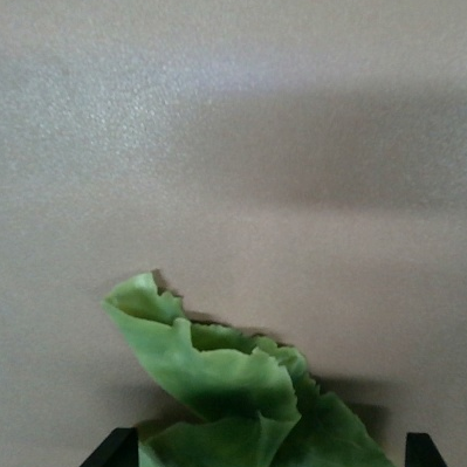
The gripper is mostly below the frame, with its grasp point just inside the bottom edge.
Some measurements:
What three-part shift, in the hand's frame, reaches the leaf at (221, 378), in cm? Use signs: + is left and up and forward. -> (1.4, 3.5, -2.2)
